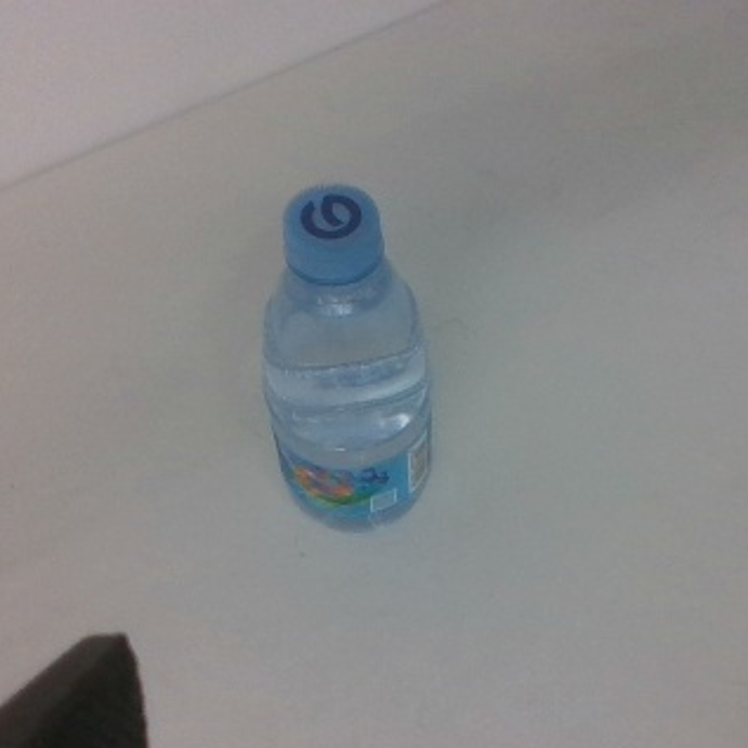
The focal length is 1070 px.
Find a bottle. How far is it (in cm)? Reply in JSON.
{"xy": [343, 352], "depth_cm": 36.8}
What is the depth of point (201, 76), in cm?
60.4
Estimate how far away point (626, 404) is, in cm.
50.0
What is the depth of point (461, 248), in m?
0.559
